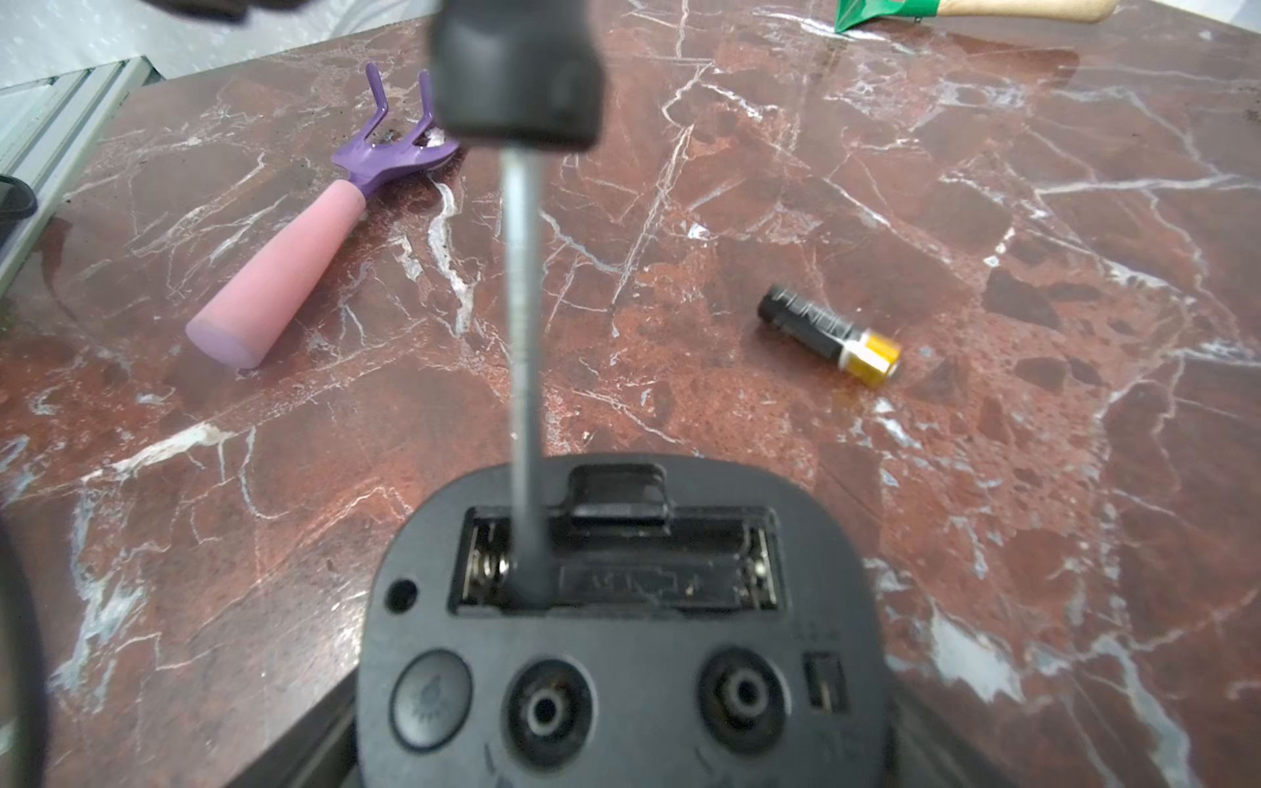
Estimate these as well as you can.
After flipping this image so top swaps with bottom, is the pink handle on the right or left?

left

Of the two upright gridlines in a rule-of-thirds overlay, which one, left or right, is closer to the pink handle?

left

